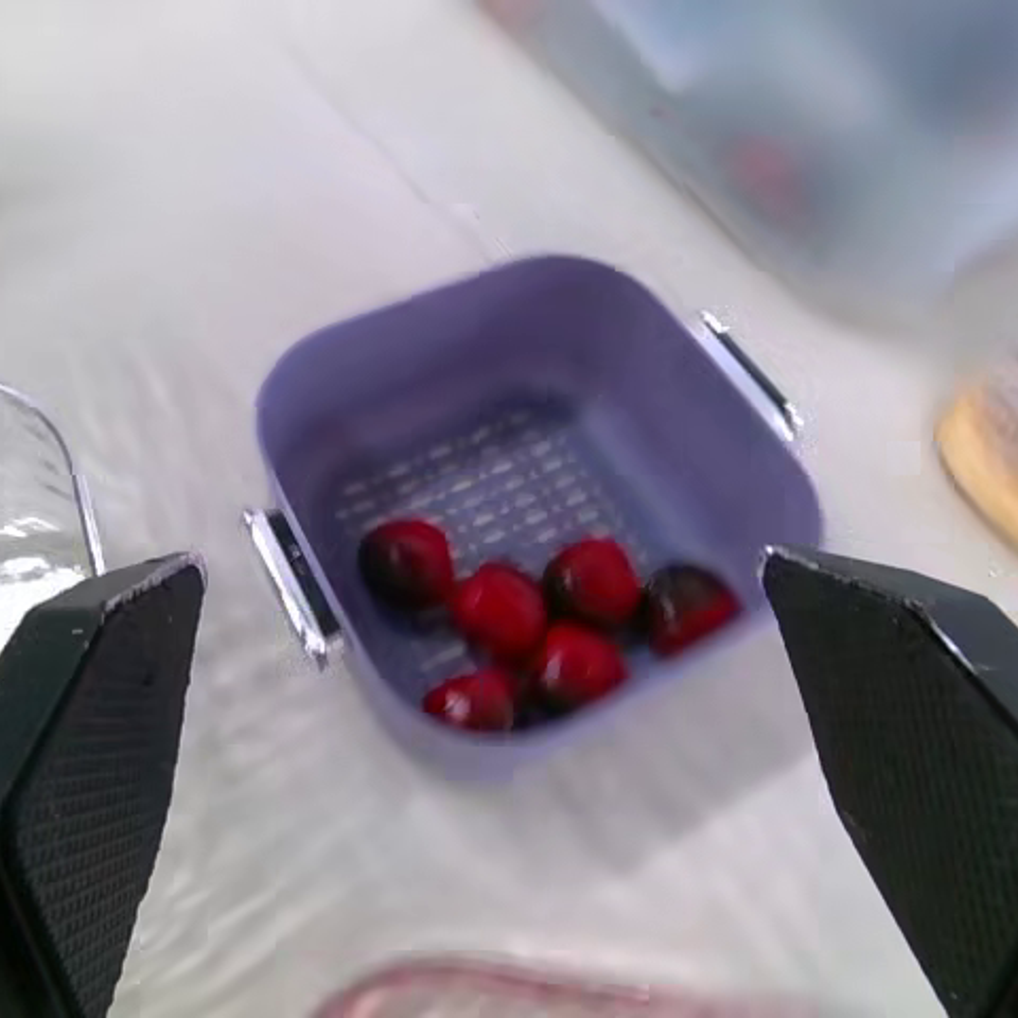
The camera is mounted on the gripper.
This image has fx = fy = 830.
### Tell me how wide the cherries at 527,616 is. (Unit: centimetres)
3.0 centimetres

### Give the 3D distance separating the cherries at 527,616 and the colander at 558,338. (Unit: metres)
0.113 metres

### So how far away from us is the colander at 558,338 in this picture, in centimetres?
31.6 centimetres

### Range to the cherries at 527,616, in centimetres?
26.4 centimetres

